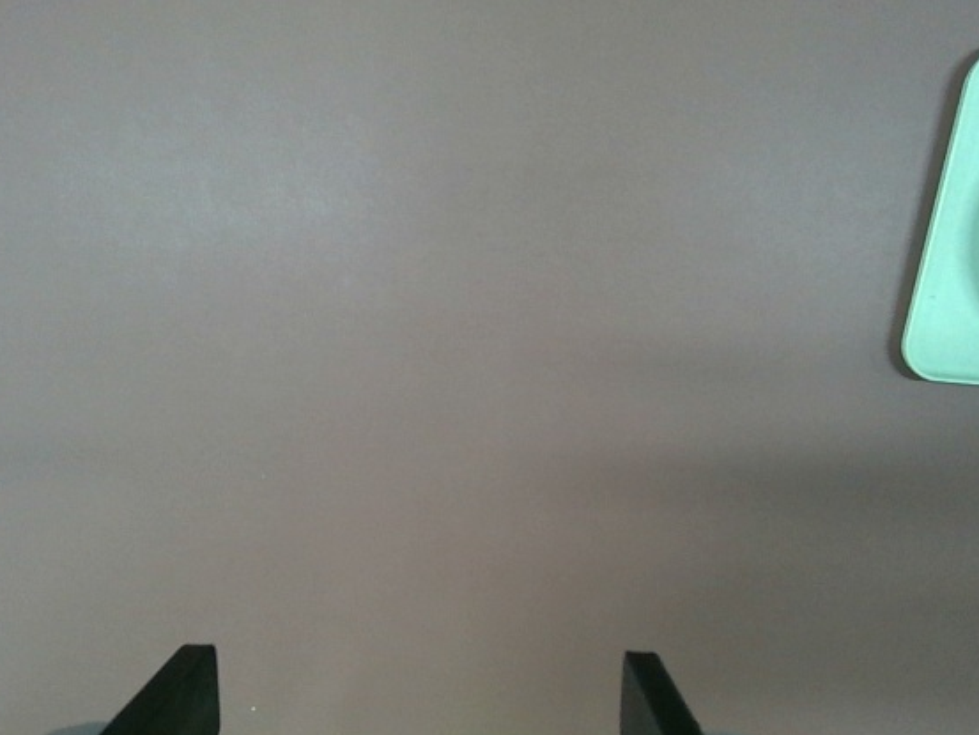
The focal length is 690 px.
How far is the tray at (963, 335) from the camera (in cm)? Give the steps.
Physical size ≈ 23.6 cm
Edges: (963, 87), (963, 381)
Apparent size = 381 − 87 = 294 px
Depth = focal length × physical size / apparent size = 690 × 23.6 / 294 = 55.4 cm
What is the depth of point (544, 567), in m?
0.632
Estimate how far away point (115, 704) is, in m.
0.674
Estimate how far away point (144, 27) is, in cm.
54.2
